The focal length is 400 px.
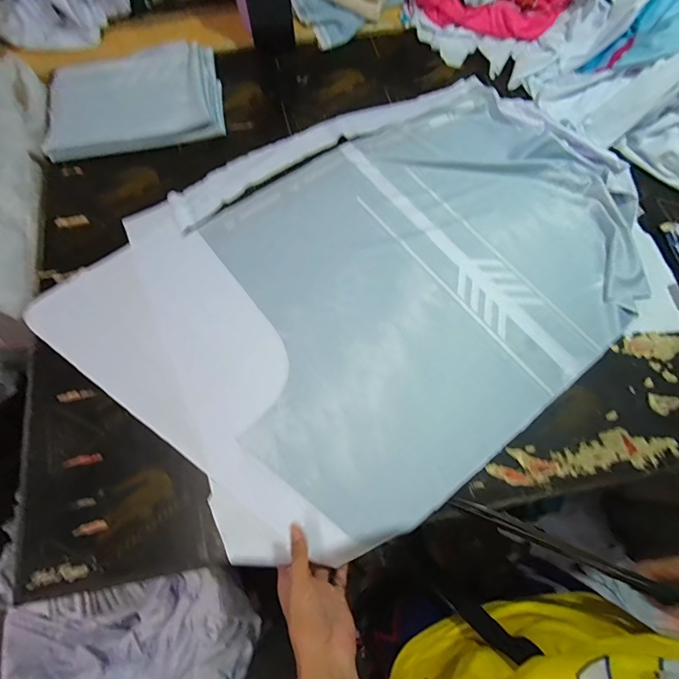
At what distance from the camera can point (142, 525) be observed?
509mm

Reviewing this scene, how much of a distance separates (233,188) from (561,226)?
1.809ft

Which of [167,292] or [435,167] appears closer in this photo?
[167,292]

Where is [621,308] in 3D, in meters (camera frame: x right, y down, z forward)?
(0.425, -0.047, 0.602)

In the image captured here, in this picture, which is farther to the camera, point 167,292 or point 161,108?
point 161,108

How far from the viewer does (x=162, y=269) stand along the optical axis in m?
0.620

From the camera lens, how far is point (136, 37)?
78.5 cm

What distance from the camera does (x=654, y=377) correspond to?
574 mm

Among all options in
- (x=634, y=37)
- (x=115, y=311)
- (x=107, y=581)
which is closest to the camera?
(x=107, y=581)

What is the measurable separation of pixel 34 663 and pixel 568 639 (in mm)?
1040

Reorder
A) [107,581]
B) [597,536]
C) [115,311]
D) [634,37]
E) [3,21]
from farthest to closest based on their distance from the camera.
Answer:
[597,536]
[3,21]
[634,37]
[115,311]
[107,581]

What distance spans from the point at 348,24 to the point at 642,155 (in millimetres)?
596

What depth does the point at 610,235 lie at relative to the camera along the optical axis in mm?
639

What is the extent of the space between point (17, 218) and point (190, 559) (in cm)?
68.8

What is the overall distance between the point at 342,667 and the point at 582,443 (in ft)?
1.322

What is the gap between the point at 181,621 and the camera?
830 millimetres

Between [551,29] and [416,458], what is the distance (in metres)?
0.840

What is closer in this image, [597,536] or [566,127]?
[566,127]

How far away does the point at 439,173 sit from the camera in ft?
2.264

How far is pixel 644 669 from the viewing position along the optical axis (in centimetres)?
29.2

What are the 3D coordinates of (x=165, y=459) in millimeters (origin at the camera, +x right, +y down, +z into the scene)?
(-233, 161, 534)

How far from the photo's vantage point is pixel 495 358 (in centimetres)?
58.1

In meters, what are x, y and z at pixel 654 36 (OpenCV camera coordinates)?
(0.505, -0.485, 0.639)
